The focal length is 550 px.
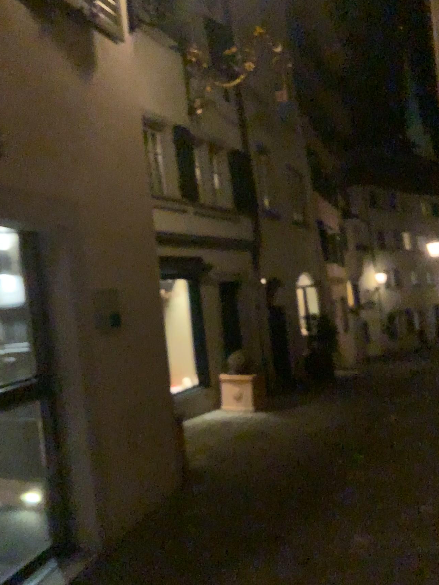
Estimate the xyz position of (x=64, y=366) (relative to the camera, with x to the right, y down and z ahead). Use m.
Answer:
(-1.00, 0.48, 3.54)

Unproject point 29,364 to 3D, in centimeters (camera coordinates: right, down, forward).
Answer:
(-126, 47, 363)

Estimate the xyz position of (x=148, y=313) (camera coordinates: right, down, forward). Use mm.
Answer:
(-571, 166, 4431)

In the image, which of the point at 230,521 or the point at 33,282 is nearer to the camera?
the point at 33,282

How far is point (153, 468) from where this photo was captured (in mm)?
4253

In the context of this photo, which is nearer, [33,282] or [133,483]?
[33,282]

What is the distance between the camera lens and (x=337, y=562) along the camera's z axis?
3291 mm

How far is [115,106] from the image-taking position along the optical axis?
14.0ft

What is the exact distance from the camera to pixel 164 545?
12.0 ft

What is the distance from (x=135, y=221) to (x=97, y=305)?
1.01 meters

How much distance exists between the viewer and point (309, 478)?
4.89 meters

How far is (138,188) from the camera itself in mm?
4571

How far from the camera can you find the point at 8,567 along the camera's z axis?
342 cm

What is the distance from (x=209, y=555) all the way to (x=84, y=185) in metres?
2.53

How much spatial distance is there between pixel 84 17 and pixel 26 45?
2.95 ft

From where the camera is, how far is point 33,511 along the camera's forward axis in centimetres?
445

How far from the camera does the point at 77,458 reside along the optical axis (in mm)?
3525

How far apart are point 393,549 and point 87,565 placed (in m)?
1.88

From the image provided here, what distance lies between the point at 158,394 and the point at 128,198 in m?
1.59

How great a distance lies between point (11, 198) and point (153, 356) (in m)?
1.88
